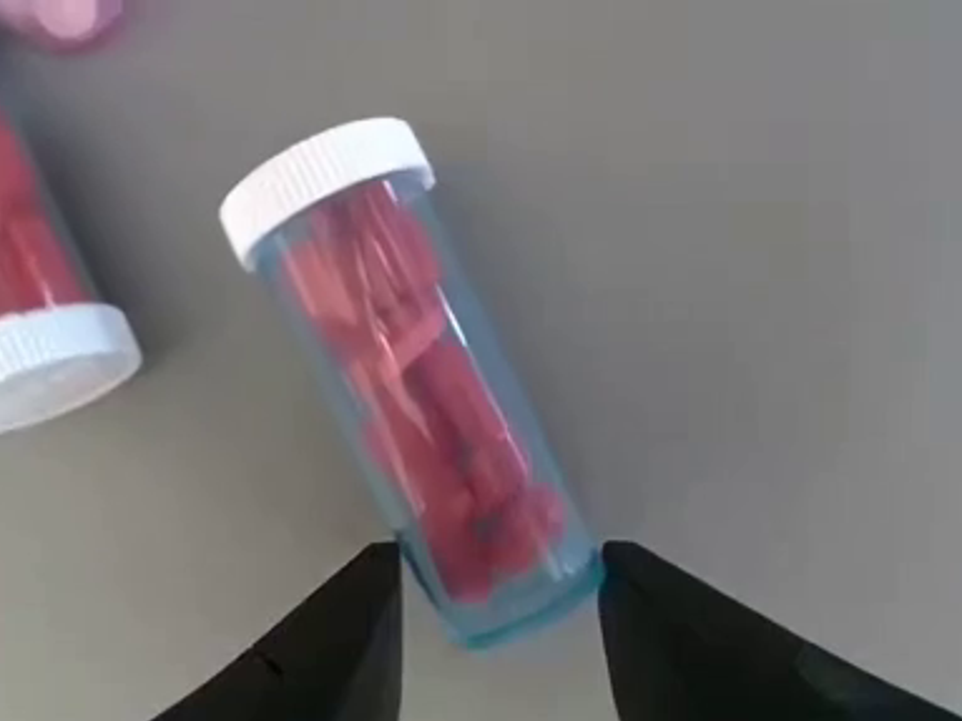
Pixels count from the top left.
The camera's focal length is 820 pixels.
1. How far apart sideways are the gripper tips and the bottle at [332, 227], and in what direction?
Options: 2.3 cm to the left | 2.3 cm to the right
2.3 cm to the left
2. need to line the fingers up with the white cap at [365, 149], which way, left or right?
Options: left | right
left
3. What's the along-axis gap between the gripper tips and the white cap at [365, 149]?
0.6 cm
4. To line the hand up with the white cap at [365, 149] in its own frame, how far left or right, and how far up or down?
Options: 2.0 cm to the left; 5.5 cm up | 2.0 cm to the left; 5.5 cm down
2.0 cm to the left; 5.5 cm up
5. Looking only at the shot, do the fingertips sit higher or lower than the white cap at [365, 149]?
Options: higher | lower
lower
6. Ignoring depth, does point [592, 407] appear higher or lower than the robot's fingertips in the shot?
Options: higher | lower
higher
